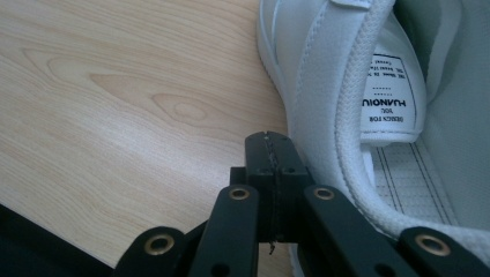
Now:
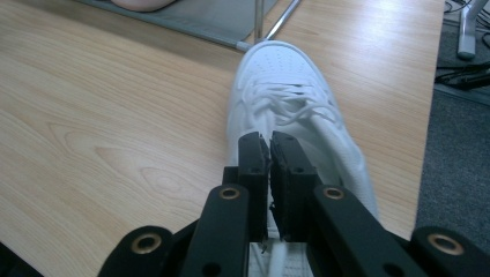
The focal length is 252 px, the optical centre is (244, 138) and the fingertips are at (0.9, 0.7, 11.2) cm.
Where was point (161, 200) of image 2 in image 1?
[183, 129]
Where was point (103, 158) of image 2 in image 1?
[101, 86]
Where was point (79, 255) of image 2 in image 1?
[82, 197]
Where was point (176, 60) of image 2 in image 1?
out of view
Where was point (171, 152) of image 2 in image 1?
[189, 77]
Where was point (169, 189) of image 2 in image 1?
[192, 117]
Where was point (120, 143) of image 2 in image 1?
[122, 69]
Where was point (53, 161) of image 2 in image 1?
[34, 90]
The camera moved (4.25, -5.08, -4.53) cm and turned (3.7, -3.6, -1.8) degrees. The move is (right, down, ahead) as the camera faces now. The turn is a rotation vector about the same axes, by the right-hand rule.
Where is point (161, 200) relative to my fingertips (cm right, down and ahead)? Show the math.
In image 1: (183, 129)
Lens distortion: small
Corrected for the turn = (183, 129) rotated by (-3.7, 3.6, 1.8) degrees = (200, 144)
Disparity in y = 144 - 200 = -56 px
Pixels from centre = 144 - 138 = 6 px
Depth = (focal length × move down - pixels from centre × move ahead) / disparity = (252 × (-5.08) - 6 × (-4.53)) / (-56) = (-1280.16 - (-27.18)) / (-56) = -1252.98 / (-56) = 22.4 cm
Right of the camera = (x - centre x) × depth / focal length = (161 - 244) × 22.4 / 252 = -7.4 cm
Down from the camera = (y - centre y) × depth / focal length = (200 - 138) × 22.4 / 252 = 5.5 cm
From the fingertips = (right, down, depth) - fingertips = (-7.4, 5.5, 22.4) - (0.9, 0.7, 11.2) = (-8.3, 4.8, 11.2) cm
Between the fingers? no
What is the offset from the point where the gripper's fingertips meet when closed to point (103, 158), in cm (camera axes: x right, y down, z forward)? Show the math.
In image 1: (101, 86)
Lens distortion: small
Corrected for the turn = (101, 86) rotated by (-3.7, 3.6, 1.8) degrees = (124, 100)
Disparity in y = 100 - 158 = -58 px
Pixels from centre = 100 - 138 = -38 px
Depth = (focal length × move down - pixels from centre × move ahead) / disparity = (252 × (-5.08) - (-38) × (-4.53)) / (-58) = (-1280.16 - 172.14) / (-58) = -1452.3 / (-58) = 25.0 cm
Right of the camera ≈ -14.1 cm
Down from the camera ≈ 2.1 cm
From the fingertips = (right, down, depth) - fingertips = (-14.1, 2.1, 25.0) - (0.9, 0.7, 11.2) = (-15.0, 1.4, 13.8) cm
Between the fingers? no
